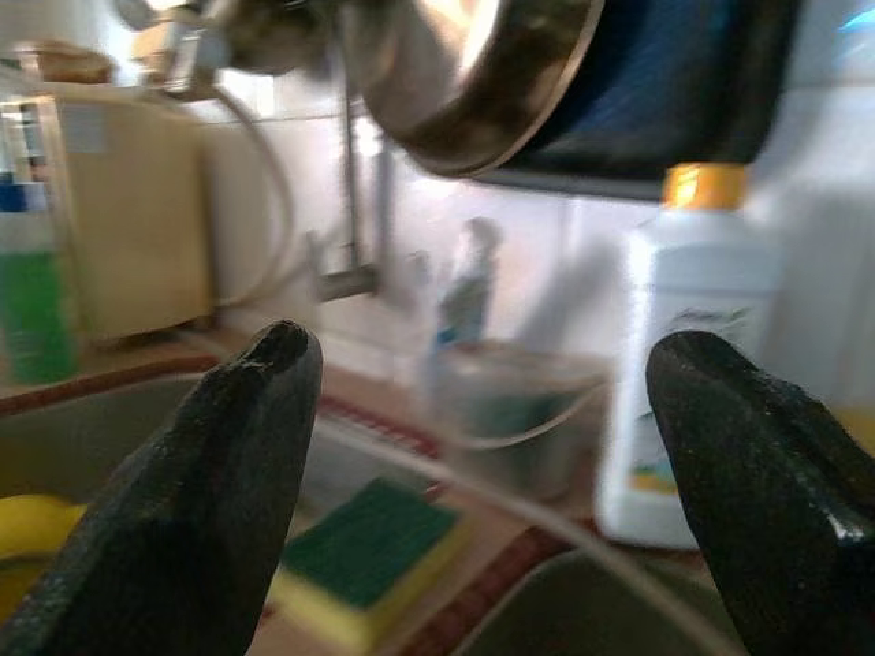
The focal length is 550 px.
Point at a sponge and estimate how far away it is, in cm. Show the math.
Position in the image: (350, 573)
Edge pixels: (303, 625), (420, 497)
Apparent span = sqrt((420 - 303)^2 + (625 - 497)^2) = 173 px
Physical span: about 9.2 cm
Distance = focal length * physical span / apparent span = 550 * 9.2 / 173 = 29.2 cm
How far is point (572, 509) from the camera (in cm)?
35.1
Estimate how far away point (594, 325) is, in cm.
41.5
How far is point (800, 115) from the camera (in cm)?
31.0
